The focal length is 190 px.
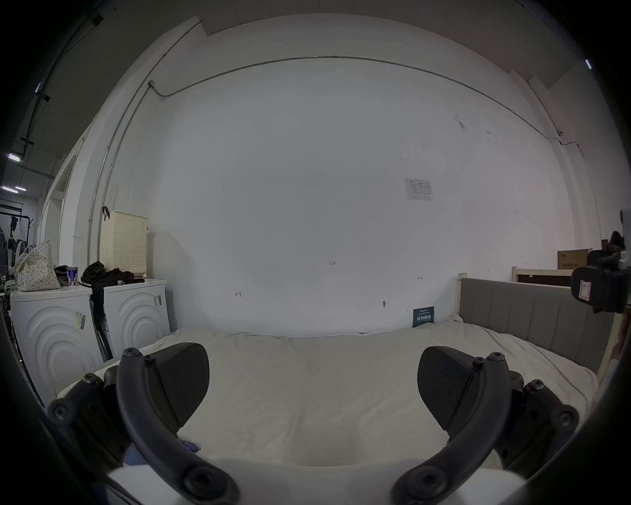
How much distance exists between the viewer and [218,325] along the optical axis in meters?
1.067

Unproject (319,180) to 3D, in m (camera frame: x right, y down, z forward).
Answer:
(0.022, -0.462, 1.135)

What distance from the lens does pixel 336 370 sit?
69.4cm

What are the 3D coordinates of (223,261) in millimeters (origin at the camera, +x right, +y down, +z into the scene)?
(-581, 54, 1092)

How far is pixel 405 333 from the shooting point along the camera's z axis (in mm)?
954

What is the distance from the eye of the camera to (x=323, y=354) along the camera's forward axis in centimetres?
85.4

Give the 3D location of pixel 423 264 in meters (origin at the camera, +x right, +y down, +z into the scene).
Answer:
(0.700, 0.072, 1.092)

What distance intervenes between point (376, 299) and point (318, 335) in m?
0.425

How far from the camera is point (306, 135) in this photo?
114.2 centimetres

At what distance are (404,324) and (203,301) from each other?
1321 millimetres

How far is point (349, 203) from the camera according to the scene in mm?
1131

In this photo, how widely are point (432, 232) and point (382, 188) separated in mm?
453

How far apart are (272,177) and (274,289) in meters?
0.711

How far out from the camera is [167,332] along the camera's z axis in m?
0.974

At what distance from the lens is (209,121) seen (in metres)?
1.069

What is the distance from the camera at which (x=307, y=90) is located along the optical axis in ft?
3.741

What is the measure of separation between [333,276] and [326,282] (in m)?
0.055

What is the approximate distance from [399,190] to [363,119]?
2.028 feet
